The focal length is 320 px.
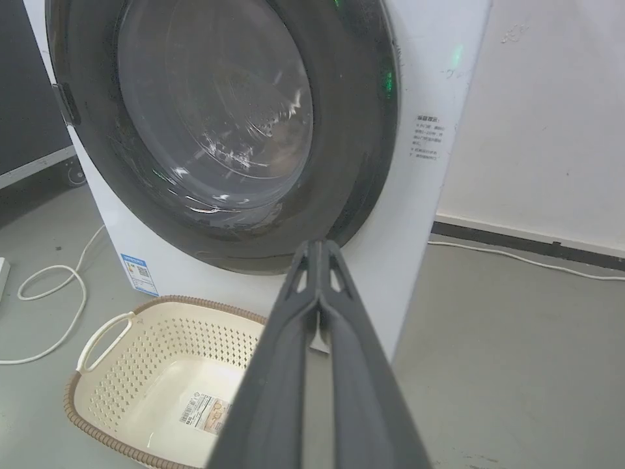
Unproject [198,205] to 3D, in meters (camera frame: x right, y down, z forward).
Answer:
(-0.180, -0.046, 0.504)

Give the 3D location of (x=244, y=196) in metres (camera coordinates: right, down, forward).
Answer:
(-0.111, -0.062, 0.517)

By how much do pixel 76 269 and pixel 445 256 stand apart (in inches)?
40.85

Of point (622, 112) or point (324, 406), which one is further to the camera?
point (622, 112)

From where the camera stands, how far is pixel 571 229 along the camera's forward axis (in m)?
0.859

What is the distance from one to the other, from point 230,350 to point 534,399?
584 mm

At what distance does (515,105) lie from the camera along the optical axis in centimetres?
75.8

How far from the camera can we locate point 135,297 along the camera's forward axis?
0.779 m

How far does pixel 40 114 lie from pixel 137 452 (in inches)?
45.55

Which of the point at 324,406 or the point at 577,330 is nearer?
the point at 324,406

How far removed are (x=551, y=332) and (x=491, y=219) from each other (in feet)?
1.129

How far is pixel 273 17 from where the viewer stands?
0.354 metres

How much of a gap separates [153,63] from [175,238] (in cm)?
26.4

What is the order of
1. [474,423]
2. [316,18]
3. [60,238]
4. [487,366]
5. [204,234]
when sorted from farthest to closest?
[60,238] → [487,366] → [474,423] → [204,234] → [316,18]

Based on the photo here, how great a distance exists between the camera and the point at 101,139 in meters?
0.482

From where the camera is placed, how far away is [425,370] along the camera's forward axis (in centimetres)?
63.9

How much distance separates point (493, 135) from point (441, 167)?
0.584m

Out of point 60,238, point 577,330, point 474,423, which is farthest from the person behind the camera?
point 60,238

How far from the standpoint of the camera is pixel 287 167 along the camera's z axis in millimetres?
476

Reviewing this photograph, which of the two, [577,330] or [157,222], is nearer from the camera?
[157,222]

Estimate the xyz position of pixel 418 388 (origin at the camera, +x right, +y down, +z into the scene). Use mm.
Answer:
(204, 296, 610)

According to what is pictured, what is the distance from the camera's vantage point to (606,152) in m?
0.737

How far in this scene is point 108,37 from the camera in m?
0.410
